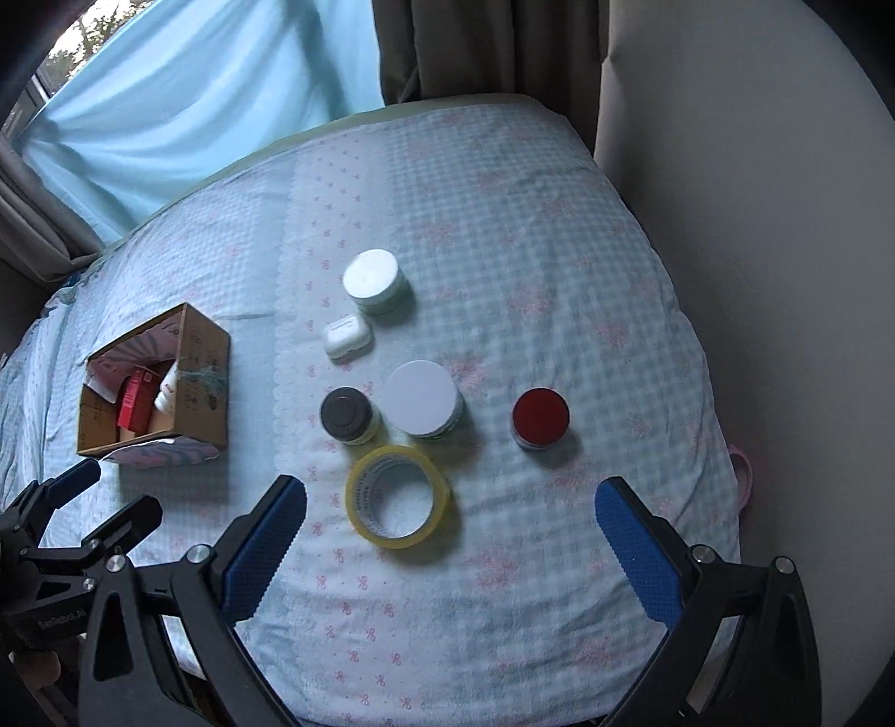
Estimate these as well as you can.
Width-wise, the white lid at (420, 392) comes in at 69 mm.
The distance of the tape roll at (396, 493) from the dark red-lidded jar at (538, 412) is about 161 mm.
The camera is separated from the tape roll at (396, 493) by 332 mm.
